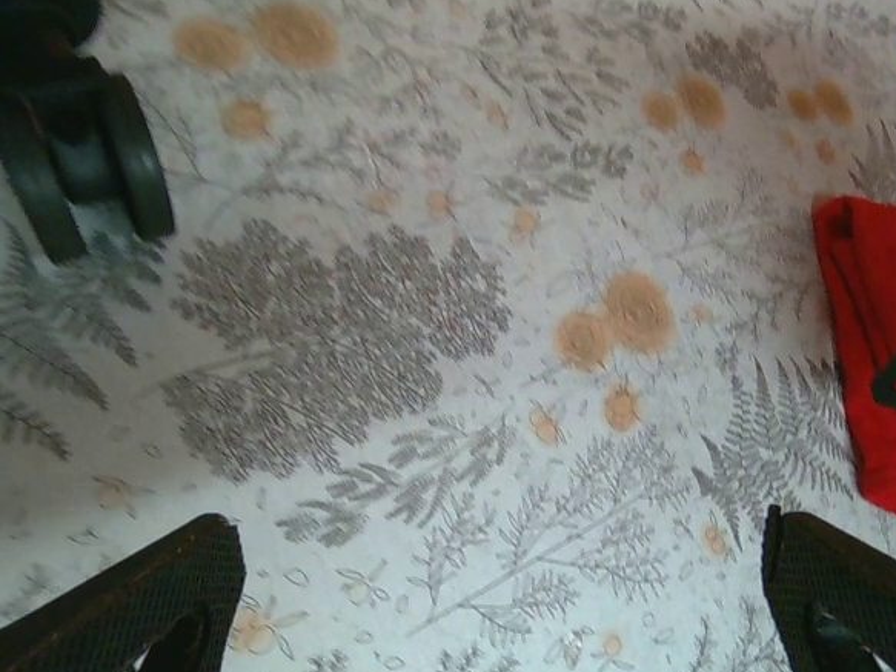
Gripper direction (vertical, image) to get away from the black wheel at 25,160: down.
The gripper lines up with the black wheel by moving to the left.
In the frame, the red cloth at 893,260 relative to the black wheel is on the right.
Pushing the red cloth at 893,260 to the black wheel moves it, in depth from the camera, closer
